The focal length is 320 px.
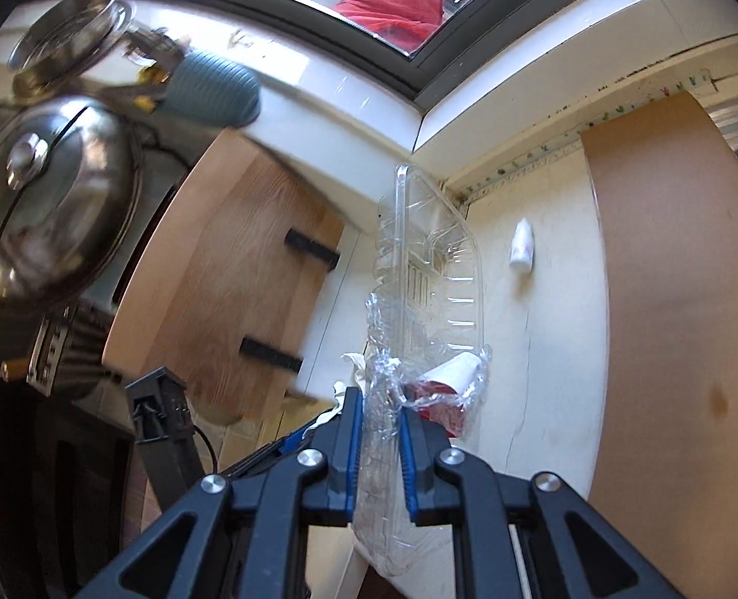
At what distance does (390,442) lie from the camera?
0.103 m

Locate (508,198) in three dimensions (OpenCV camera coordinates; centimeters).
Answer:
(18.8, -13.9, 38.5)

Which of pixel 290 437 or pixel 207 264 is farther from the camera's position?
pixel 207 264

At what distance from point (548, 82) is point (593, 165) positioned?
0.366ft

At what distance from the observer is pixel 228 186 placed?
0.328 m

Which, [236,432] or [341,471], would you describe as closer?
[341,471]

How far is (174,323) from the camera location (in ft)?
0.928

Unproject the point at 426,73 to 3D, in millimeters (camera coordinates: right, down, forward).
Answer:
(96, -391, 436)

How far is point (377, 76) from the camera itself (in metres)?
0.453

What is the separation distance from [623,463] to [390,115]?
0.529 metres

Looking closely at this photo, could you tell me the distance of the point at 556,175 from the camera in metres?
0.315

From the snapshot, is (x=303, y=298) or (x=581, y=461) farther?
(x=303, y=298)

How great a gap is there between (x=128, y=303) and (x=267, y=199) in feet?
0.679

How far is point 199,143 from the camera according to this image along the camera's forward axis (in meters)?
0.348

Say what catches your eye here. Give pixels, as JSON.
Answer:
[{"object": "clear plastic tray", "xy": [428, 273]}]

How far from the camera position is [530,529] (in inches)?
2.07

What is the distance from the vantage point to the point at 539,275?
0.958ft

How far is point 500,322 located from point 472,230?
0.555 feet
